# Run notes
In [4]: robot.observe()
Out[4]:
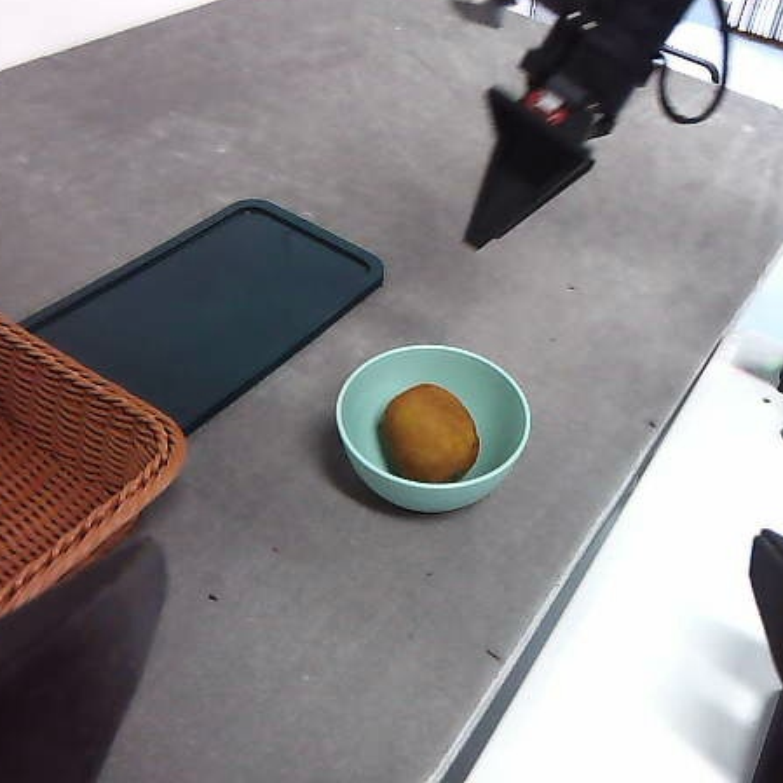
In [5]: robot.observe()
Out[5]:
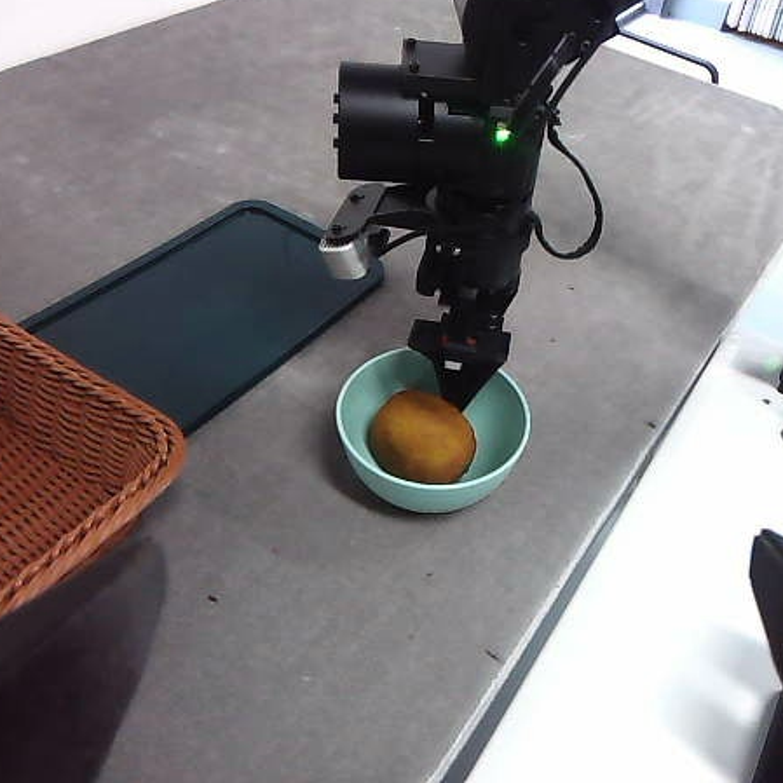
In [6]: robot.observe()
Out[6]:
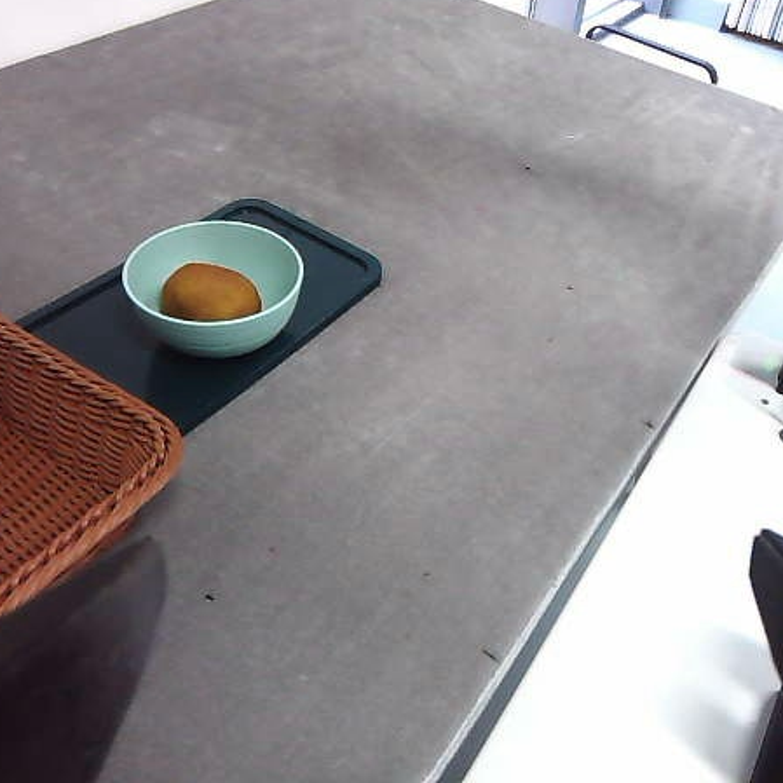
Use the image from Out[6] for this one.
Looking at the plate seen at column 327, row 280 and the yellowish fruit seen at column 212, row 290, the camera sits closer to the yellowish fruit.
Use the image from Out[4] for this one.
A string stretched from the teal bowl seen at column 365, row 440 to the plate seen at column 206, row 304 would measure 0.19 meters.
